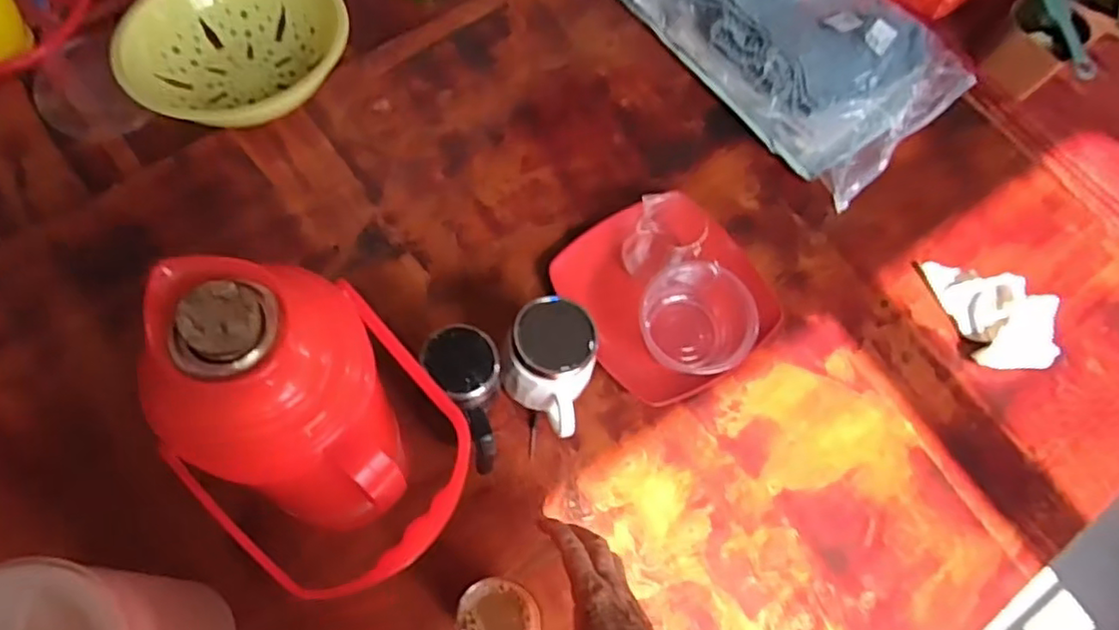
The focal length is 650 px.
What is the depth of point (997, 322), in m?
0.690
